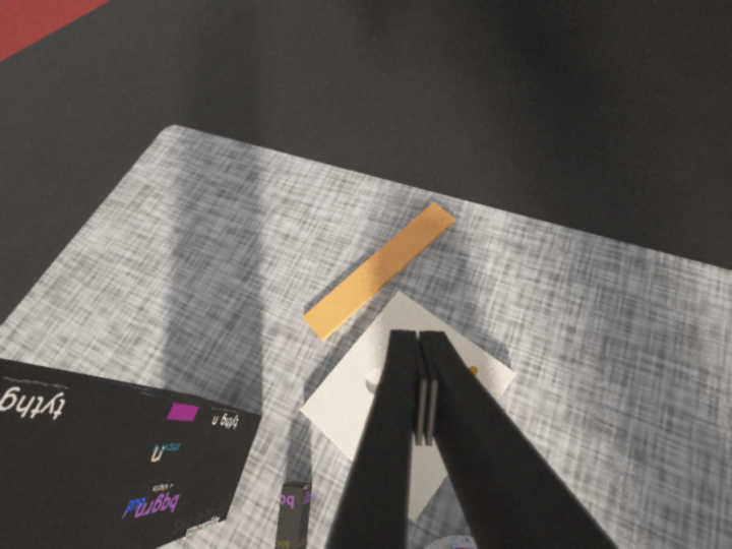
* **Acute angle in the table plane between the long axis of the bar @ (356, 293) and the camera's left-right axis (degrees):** 42
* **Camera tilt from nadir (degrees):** 26
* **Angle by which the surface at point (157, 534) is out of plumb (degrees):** 0
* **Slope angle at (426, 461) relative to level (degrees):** 0
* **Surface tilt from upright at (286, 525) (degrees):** 90
